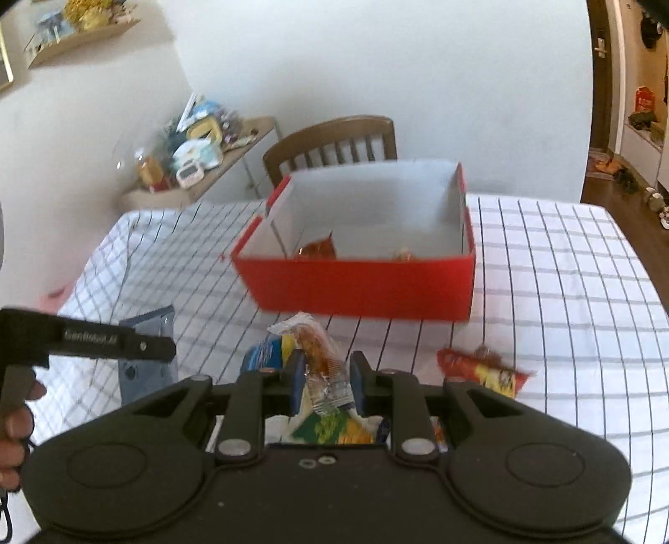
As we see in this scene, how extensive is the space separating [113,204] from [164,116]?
436 millimetres

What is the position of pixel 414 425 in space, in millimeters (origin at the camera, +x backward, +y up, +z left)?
(-65, -32, -20)

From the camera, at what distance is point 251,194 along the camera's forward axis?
1.027 metres

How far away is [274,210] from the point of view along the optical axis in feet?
1.472

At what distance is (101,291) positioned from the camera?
0.590m

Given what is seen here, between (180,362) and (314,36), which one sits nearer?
(180,362)

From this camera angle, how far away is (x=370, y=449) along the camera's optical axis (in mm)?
58

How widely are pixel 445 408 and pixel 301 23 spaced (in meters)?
1.220

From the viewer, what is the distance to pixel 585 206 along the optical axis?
420 millimetres

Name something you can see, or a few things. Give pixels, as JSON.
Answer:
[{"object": "small clear-wrapped snack", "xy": [322, 364]}]

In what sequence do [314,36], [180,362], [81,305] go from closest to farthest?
[180,362]
[81,305]
[314,36]

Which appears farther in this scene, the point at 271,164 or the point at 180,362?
the point at 271,164

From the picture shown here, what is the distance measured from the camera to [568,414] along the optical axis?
0.744ft

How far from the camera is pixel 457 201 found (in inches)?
17.39

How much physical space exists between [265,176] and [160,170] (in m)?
0.419

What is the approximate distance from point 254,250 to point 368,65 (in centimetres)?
91.1

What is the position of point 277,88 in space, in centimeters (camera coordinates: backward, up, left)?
(-103.5, 77.6, 20.4)

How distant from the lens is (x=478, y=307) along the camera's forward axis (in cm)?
35.2
